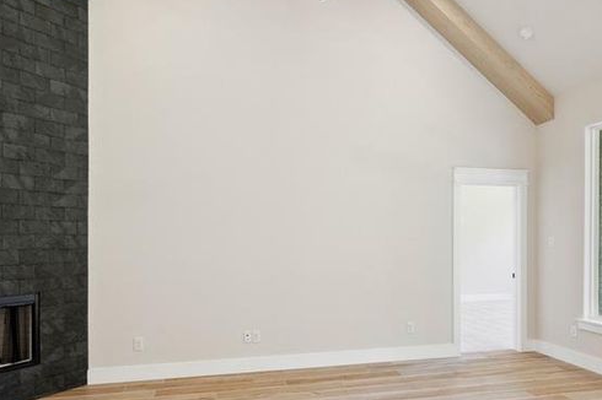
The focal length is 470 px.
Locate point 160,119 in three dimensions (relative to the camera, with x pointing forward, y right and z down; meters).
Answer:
(4.46, -1.30, -0.72)

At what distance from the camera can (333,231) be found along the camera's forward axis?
480 centimetres

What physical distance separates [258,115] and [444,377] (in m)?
3.08

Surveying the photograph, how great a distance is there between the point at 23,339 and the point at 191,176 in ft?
6.43

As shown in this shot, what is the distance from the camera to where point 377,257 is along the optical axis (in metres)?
4.89

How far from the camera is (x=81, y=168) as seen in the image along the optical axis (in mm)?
4204

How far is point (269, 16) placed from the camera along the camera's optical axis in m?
4.81

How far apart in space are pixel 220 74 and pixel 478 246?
7.08 m

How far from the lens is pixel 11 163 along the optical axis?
3.75 metres

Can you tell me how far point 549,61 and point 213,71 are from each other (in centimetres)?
339

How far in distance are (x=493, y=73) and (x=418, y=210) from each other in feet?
5.68

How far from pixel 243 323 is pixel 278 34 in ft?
9.40

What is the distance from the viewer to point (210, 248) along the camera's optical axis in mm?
4491

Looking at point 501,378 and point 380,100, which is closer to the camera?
point 501,378

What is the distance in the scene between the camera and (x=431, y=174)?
5.13 meters

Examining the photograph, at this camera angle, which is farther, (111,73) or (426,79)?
(426,79)

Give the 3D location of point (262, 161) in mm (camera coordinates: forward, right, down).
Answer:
(4680, -376, -362)

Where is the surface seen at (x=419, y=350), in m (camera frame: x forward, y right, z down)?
(4.90, 1.28, 1.63)

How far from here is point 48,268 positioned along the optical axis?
12.9 ft

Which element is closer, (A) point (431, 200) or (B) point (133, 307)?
(B) point (133, 307)

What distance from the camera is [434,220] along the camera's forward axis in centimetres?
507
